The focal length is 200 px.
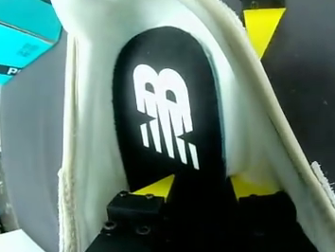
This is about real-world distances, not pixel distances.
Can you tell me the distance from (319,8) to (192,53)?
106mm

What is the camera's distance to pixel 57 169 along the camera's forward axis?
22.3cm

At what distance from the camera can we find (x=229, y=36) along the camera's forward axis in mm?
68

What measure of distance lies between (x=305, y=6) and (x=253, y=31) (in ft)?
0.248

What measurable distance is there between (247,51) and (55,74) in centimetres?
24.0

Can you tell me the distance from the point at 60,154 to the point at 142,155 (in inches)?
5.94

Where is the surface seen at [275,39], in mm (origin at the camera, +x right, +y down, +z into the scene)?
(73, -59, 113)

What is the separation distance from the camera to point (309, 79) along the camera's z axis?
10.4 cm

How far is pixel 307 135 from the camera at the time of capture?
0.105 meters

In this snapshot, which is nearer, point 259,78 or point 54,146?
point 259,78

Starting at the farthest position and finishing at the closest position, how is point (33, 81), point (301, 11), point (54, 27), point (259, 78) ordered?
point (33, 81) → point (54, 27) → point (301, 11) → point (259, 78)

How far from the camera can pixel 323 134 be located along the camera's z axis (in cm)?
10.0

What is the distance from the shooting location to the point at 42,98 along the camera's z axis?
24.1cm

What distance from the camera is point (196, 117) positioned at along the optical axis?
10.7 cm

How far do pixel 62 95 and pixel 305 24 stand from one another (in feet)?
0.827

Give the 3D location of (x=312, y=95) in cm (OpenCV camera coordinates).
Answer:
(9.2, -1.8, 10.3)

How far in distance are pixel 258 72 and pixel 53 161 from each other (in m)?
0.251

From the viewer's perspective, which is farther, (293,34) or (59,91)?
(59,91)

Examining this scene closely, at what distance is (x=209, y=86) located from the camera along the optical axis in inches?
3.95

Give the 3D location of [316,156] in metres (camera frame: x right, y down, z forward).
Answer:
(0.094, 0.024, 0.103)

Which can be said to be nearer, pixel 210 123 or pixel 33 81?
pixel 210 123

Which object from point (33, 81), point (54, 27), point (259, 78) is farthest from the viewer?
point (33, 81)

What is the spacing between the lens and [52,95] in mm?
227
